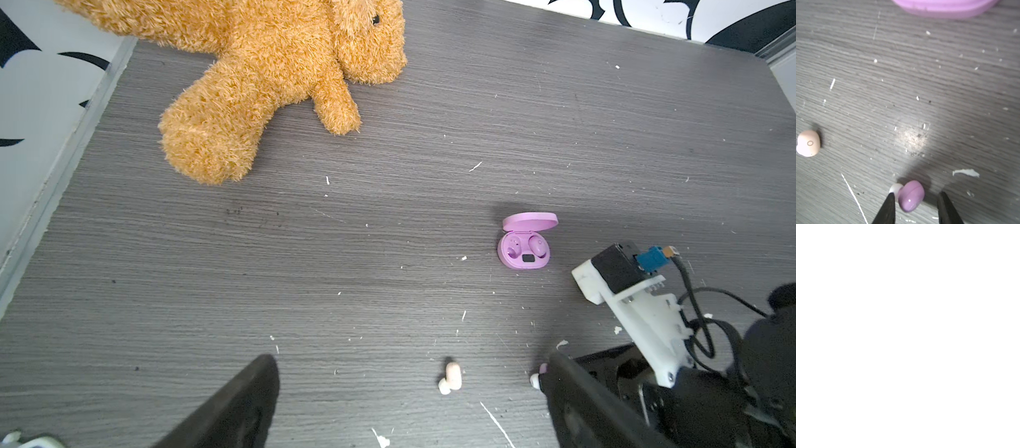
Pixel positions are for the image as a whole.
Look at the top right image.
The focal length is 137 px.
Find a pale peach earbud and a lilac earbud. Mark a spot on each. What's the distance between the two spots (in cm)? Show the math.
Pale peach earbud: at (807, 143), depth: about 11.3 cm
Lilac earbud: at (911, 195), depth: about 9.1 cm
Gap in the image plane: about 9.2 cm
Depth gap = 11.3 - 9.1 = 2.2 cm
Total distance = sqrt(gap in the image plane^2 + depth gap^2) = sqrt(9.2^2 + 2.2^2) = 9.5 cm
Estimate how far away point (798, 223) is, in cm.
17.8
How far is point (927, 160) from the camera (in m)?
0.094
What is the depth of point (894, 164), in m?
0.104
